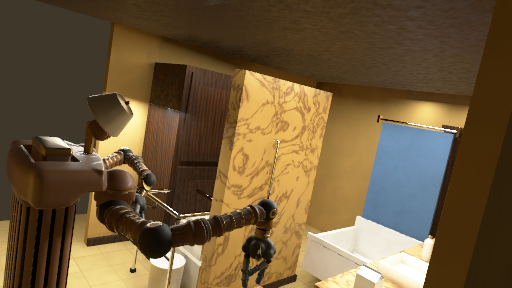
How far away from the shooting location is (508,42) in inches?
42.42

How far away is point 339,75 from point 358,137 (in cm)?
123.2

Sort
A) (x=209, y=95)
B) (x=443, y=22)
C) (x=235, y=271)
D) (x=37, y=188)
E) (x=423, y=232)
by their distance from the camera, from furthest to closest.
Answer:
(x=423, y=232)
(x=209, y=95)
(x=235, y=271)
(x=443, y=22)
(x=37, y=188)

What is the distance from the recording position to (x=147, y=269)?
143.67 inches

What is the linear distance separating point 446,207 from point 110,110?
1352 millimetres

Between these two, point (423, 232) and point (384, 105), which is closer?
point (423, 232)

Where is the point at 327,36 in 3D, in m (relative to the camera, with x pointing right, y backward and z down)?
(0.530, -2.506, -0.796)

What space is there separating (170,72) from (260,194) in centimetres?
165.5

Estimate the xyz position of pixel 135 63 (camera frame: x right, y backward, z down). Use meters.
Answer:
(-1.373, -3.854, -0.917)

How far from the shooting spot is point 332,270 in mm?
3638

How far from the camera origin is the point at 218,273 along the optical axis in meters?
3.133

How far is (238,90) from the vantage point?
2.909m

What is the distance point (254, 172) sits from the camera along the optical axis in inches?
124.74

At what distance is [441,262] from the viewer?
1186 mm

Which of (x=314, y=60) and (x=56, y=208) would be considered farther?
(x=314, y=60)

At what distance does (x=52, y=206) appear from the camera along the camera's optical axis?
1179mm

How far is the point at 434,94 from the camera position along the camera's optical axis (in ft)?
15.118

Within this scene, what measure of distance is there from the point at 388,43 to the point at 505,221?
1.430m

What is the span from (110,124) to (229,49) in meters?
2.884

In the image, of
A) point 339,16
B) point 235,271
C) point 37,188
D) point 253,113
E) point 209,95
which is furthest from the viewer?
point 209,95

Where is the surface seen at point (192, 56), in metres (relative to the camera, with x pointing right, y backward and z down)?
(-0.810, -4.314, -1.116)

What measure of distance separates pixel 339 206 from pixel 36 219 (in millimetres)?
4911

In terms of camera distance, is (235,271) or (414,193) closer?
(235,271)
